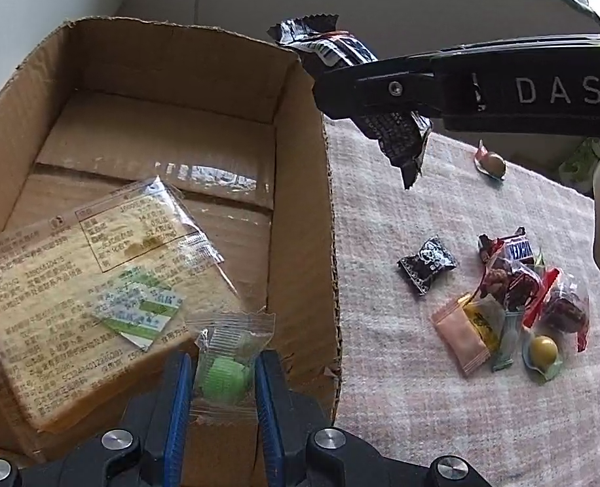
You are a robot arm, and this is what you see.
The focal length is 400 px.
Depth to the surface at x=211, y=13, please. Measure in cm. Estimated at 59.1 cm.
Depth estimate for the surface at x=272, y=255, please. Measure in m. 0.228 m or so.
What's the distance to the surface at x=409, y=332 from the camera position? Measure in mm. Maybe 245 mm.
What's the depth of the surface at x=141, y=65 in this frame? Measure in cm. The depth is 24.2 cm.
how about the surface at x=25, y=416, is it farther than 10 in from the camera no
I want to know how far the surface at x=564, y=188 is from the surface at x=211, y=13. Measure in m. Close to 0.601 m.
